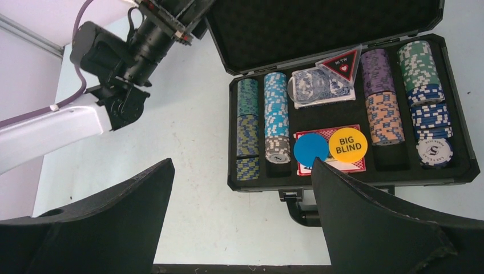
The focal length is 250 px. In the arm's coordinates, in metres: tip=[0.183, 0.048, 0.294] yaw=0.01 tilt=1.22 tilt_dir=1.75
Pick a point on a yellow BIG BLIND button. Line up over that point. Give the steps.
Yellow BIG BLIND button: pixel (348, 142)
Spot straight below the gripper: (316, 193)
Gap right in the picture: about 0.059 m
Gap up in the picture: about 0.062 m
Picture right, in the arm's axes = (cos(yaw), sin(yaw)) = (cos(0.01), sin(0.01)) = (1.000, 0.010)
Picture up, in the arm's axes = (-sin(yaw), cos(yaw)) = (-0.010, 1.000)
Move = gap right * picture right + gap up * picture up = 0.059 * (1.000, 0.010) + 0.062 * (-0.010, 1.000) = (0.058, 0.063) m
Goal = tip + move = (0.183, 0.048) + (0.058, 0.063) = (0.241, 0.111) m
Distance to move = sqrt(0.058^2 + 0.063^2) = 0.086 m
Lined up to begin with (within 0.02 m)? 0.086 >= 0.02, so no
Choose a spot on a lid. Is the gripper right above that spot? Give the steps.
Lid: pixel (269, 32)
Spot straight below the gripper: (316, 193)
Gap right in the picture: about -0.044 m
Gap up in the picture: about 0.271 m
Picture right, in the arm's axes = (cos(yaw), sin(yaw)) = (cos(0.01), sin(0.01)) = (1.000, 0.010)
Picture up, in the arm's axes = (-sin(yaw), cos(yaw)) = (-0.010, 1.000)
Move = gap right * picture right + gap up * picture up = -0.044 * (1.000, 0.010) + 0.271 * (-0.010, 1.000) = (-0.047, 0.271) m
Goal = tip + move = (0.183, 0.048) + (-0.047, 0.271) = (0.136, 0.319) m
Distance to move = sqrt((-0.047)^2 + 0.271^2) = 0.275 m
Lined up (within 0.02 m)? 0.275 >= 0.02, so no
